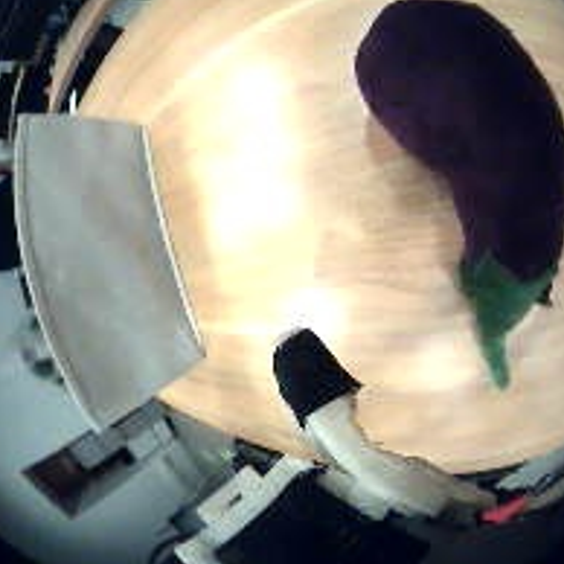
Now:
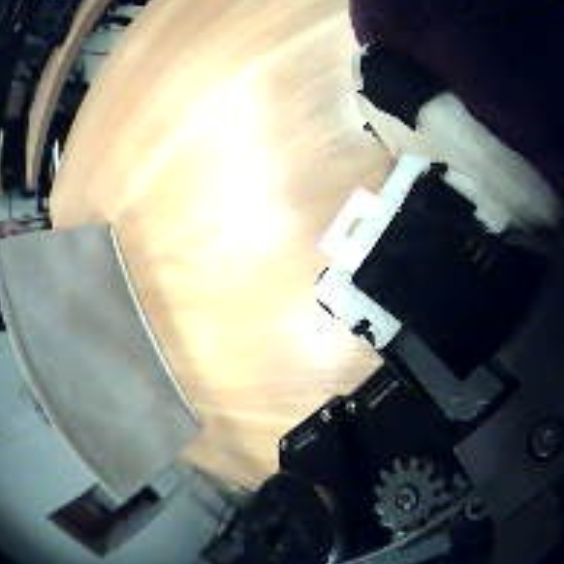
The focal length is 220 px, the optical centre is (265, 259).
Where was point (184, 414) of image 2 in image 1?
[187, 331]
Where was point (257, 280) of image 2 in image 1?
[304, 152]
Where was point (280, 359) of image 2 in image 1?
[316, 240]
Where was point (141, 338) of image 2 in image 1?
[155, 236]
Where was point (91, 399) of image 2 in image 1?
[88, 289]
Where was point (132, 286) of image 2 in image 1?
[155, 184]
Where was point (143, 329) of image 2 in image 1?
[160, 229]
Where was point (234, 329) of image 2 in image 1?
[268, 211]
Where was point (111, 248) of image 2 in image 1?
[141, 146]
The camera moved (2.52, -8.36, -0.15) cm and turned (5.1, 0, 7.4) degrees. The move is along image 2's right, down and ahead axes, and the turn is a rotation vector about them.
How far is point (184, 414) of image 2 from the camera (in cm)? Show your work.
Match in image 1: (187, 331)
Lens distortion: too large to triangulate
Depth by eye ≈ 24.2 cm
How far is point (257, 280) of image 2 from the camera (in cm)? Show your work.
Match in image 1: (304, 152)
Lens distortion: too large to triangulate
Depth by eye ≈ 15.9 cm
